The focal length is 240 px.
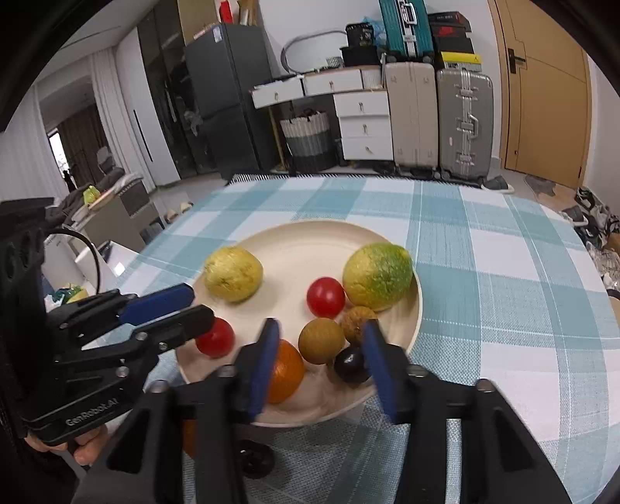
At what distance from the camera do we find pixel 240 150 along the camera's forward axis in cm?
180.1

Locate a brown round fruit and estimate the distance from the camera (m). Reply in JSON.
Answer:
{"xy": [322, 341], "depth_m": 0.146}

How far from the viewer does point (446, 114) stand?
108.6cm

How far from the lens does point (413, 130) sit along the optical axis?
1295 millimetres

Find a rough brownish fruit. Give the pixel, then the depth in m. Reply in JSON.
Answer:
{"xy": [357, 320], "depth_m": 0.156}

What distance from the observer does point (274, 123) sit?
1.665 metres

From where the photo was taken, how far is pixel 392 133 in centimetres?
138.5

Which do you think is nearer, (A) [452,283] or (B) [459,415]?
(B) [459,415]

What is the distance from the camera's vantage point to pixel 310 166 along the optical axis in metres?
1.782

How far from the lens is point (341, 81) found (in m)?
1.252

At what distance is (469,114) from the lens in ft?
3.277

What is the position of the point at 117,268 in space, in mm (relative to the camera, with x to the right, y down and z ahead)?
(-622, 3, 526)

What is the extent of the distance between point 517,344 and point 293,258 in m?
0.231

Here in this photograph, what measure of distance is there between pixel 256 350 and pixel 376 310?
106 millimetres

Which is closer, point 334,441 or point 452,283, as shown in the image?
point 334,441

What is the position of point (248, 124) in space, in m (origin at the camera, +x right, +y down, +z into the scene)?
(-0.588, -1.151, 1.595)

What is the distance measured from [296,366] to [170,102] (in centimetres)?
298.7

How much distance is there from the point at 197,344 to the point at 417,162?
5.540 ft

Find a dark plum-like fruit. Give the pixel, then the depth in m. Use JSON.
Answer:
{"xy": [351, 365], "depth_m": 0.135}

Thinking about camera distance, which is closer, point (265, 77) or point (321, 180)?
point (321, 180)
